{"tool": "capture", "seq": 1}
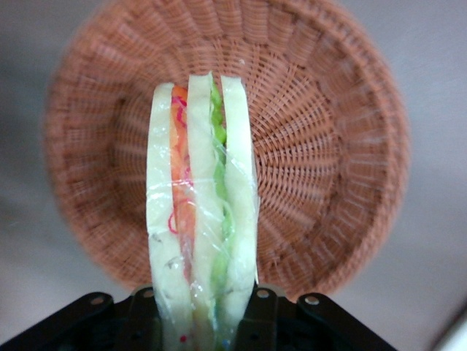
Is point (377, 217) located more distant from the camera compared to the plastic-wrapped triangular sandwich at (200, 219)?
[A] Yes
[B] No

[A]

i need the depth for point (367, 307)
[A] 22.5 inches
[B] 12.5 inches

[B]

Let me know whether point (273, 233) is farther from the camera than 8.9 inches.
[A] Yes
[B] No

[A]

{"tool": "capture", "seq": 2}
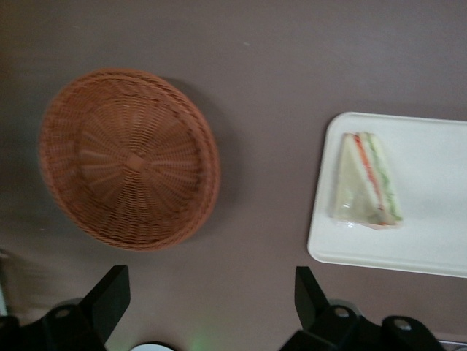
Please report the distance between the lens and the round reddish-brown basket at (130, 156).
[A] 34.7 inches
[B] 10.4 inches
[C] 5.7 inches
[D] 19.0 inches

[D]

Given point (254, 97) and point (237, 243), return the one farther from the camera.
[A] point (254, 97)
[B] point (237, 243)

[B]

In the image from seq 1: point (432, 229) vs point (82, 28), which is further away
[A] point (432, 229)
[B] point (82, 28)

[A]

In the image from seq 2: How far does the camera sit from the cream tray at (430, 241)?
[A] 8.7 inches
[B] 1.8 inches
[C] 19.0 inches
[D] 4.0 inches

[C]

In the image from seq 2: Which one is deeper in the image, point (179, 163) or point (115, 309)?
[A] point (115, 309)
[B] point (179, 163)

[B]

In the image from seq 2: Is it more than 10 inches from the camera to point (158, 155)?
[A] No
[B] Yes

[B]

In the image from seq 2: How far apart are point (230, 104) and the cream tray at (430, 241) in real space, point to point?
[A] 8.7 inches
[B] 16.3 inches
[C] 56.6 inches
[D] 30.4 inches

[B]

